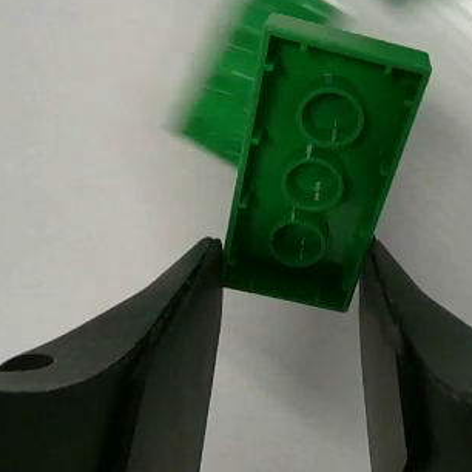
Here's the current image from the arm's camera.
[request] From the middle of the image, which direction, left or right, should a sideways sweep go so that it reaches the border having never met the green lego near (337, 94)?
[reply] Left
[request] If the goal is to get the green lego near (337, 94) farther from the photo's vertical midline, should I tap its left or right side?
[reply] Left
